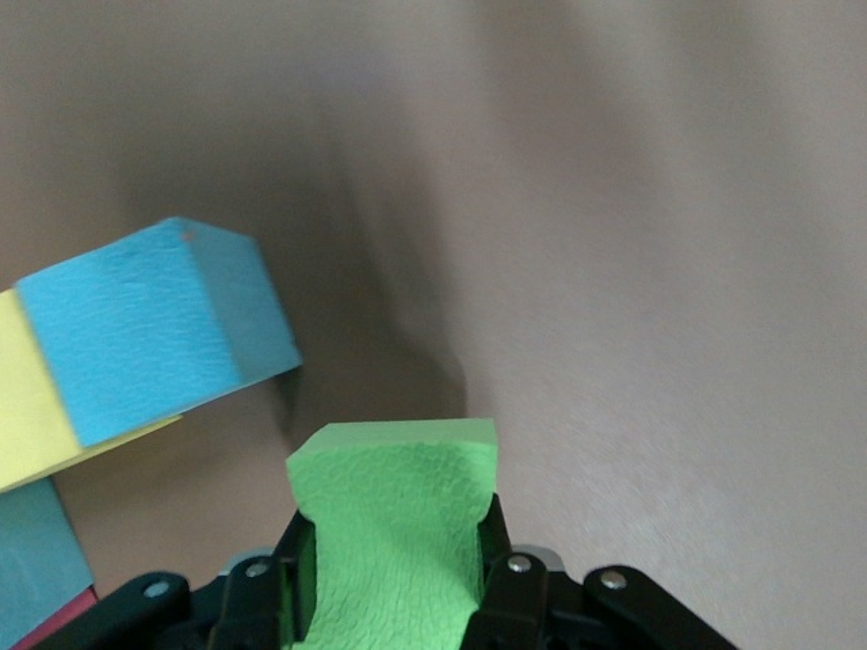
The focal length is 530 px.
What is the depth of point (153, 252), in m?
0.168
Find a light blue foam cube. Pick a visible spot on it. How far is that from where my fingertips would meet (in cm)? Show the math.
Where the fingertips would meet: pixel (401, 517), depth ≈ 16.4 cm
Light blue foam cube: pixel (155, 324), depth ≈ 16.7 cm
Forward = object depth - fingertip depth = 16.7 - 16.4 = 0.3 cm
Right of the fingertips ≈ -8.0 cm
Down from the fingertips ≈ -6.1 cm
Total distance = √(forward² + right² + down²) = √(0.3² + (-8.0)² + (-6.1)²) = 10.1 cm
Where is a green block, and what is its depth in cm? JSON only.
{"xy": [396, 494], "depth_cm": 13.2}
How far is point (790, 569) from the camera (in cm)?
21.6
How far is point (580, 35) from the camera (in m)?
0.216
